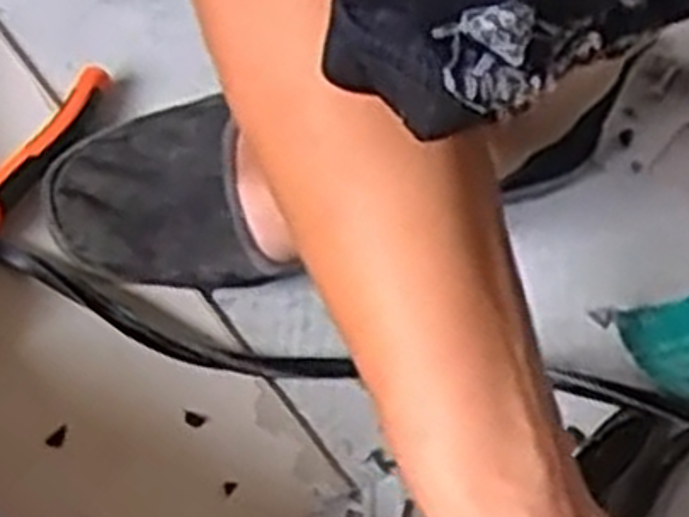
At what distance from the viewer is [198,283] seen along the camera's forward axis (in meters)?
0.50

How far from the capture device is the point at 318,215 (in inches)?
13.96

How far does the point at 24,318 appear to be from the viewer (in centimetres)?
49.3

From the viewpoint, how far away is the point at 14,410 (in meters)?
0.47

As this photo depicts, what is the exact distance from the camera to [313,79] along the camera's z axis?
0.34 meters

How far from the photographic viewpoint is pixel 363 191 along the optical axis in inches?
13.71

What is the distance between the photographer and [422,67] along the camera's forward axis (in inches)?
11.66

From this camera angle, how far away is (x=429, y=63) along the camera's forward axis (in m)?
0.29

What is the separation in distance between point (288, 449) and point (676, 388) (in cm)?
16.2

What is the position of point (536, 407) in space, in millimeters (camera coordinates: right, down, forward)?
(53, 43, 370)

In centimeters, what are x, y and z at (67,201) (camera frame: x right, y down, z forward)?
(-11.6, -2.4, 50.1)

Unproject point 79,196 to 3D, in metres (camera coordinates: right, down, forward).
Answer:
(-0.111, -0.026, 0.501)

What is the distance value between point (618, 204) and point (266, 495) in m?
0.23

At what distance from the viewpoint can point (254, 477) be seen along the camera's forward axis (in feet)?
1.59
